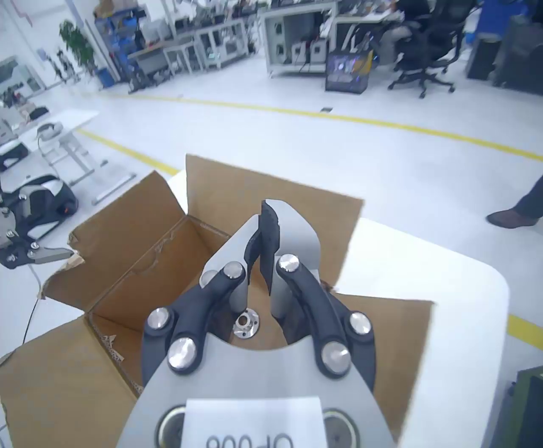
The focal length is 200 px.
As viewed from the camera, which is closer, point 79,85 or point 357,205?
point 357,205

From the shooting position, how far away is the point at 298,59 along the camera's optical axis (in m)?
2.759

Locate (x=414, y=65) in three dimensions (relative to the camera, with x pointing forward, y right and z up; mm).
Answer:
(1973, 1598, 1588)

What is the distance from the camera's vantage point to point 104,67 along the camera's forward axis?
4.655m

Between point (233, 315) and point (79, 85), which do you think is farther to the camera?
point (79, 85)

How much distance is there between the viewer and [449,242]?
1019 millimetres

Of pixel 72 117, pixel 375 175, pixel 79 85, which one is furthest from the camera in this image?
pixel 79 85

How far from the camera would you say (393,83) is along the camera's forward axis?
7.029 ft

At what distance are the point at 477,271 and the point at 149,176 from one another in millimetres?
634

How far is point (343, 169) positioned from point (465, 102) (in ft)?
5.501

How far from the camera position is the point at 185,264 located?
44.7cm

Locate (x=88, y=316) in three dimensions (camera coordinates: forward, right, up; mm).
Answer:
(302, -271, -156)

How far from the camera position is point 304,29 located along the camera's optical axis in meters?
2.672

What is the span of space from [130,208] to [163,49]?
210.27 inches

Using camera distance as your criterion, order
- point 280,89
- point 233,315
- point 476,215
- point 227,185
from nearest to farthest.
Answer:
point 233,315, point 227,185, point 476,215, point 280,89

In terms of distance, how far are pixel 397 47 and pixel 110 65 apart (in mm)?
5977

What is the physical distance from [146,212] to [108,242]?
0.228ft

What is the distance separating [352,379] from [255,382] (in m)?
0.027

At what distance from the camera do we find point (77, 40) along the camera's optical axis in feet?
13.789

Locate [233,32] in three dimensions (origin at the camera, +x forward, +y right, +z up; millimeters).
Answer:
(4119, -630, 3888)

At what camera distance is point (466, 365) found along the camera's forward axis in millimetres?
287

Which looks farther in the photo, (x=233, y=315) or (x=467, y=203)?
(x=467, y=203)

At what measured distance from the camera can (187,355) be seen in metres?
0.055
